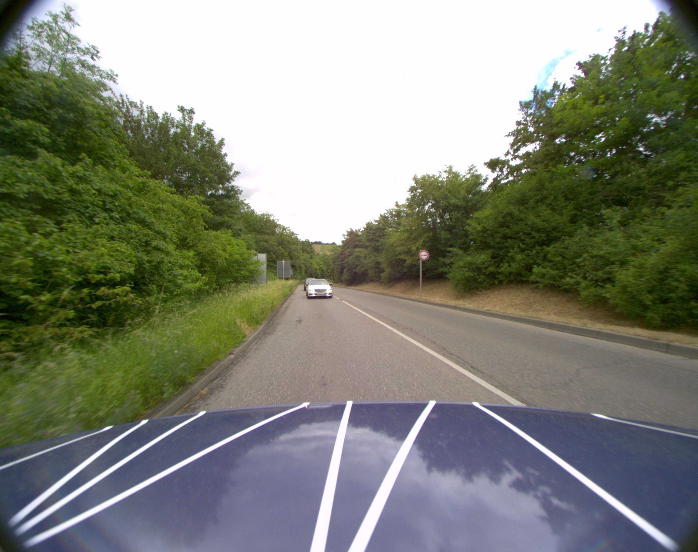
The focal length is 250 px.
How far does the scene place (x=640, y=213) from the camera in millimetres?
7324

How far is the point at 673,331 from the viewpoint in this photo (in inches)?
203

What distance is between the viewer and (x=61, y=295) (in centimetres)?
336

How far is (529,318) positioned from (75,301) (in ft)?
34.8

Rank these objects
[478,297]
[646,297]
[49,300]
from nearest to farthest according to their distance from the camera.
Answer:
1. [49,300]
2. [646,297]
3. [478,297]

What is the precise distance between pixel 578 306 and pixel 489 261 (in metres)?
4.17

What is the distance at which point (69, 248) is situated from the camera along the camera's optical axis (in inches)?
150

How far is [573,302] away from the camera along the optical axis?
7.95 meters

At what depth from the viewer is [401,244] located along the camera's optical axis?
1781 centimetres

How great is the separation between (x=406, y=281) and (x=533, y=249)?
1331cm

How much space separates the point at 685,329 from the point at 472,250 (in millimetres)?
9514

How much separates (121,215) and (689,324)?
12.1 meters

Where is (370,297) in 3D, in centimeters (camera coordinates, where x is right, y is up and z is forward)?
(153, -145, 1879)

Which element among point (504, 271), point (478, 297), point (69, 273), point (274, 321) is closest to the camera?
point (69, 273)

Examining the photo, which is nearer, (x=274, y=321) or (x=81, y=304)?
(x=81, y=304)

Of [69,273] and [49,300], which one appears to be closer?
[69,273]

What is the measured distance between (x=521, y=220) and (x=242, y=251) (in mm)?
14719

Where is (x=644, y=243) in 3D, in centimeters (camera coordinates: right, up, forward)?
(717, 86, 599)

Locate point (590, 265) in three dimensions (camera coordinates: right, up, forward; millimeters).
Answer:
(6862, 368, 6987)

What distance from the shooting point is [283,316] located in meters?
10.9

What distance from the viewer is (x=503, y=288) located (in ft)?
36.6

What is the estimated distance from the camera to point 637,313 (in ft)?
20.1

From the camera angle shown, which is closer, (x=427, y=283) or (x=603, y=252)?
(x=603, y=252)
